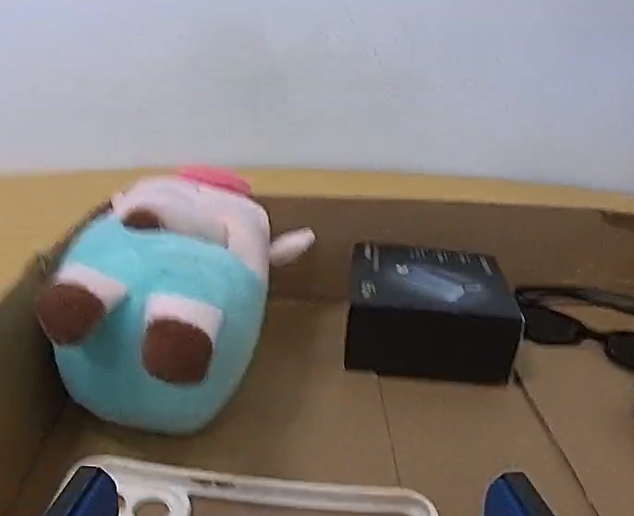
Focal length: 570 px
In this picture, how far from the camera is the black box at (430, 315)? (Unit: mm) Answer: 304
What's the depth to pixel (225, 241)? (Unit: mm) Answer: 274
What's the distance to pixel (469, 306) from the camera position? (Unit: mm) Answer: 310
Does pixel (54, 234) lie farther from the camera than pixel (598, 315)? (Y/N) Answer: Y
